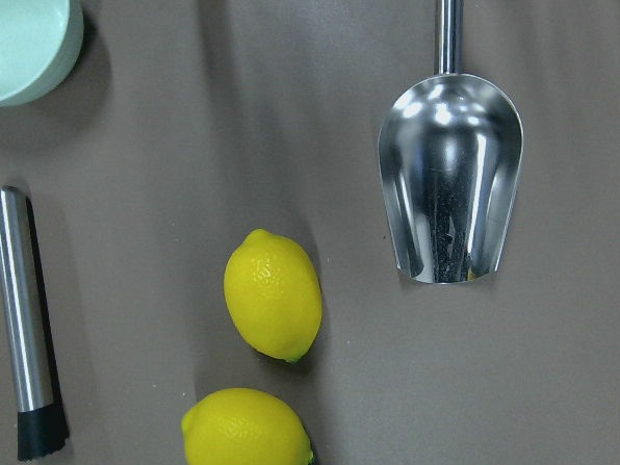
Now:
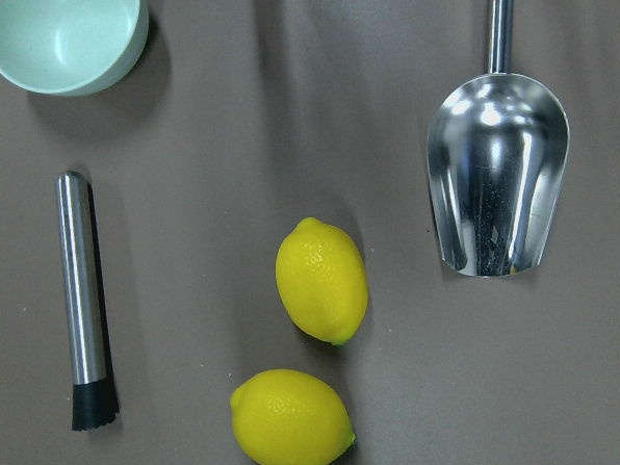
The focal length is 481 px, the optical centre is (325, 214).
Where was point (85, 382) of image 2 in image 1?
[30, 409]
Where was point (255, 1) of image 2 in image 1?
[198, 0]
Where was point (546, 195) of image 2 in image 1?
[502, 197]
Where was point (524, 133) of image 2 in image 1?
[478, 134]
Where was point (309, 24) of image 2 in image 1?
[255, 24]
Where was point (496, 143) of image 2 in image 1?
[450, 144]
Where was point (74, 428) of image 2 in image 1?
[20, 458]
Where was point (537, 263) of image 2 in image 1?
[495, 268]
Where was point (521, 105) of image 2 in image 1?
[474, 106]
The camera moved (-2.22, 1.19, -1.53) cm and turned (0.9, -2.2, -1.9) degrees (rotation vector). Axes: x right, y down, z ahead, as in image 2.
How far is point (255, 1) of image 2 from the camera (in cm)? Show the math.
Same point in image 1: (198, 0)
Lens distortion: small
Without the rotation = (198, 0) rotated by (-0.9, 2.2, 1.9) degrees = (225, 7)
Parallax in x = 225 - 255 = -30 px
Pixels from centre = 225 - 325 = -100 px
Depth = (focal length * move right - pixels from centre * move ahead) / parallax = (481 * (-2.22) - (-100) * (-1.53)) / (-30) = (-1067.82 - 153) / (-30) = -1220.82 / (-30) = 40.7 cm
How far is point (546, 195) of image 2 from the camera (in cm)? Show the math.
Same point in image 1: (502, 197)
Lens distortion: small
Without the rotation = (502, 197) rotated by (-0.9, 2.2, 1.9) degrees = (524, 211)
Parallax in x = 524 - 546 = -22 px
Pixels from centre = 524 - 325 = 199 px
Depth = (focal length * move right - pixels from centre * move ahead) / parallax = (481 * (-2.22) - 199 * (-1.53)) / (-22) = (-1067.82 - (-304.47)) / (-22) = -763.35 / (-22) = 34.7 cm
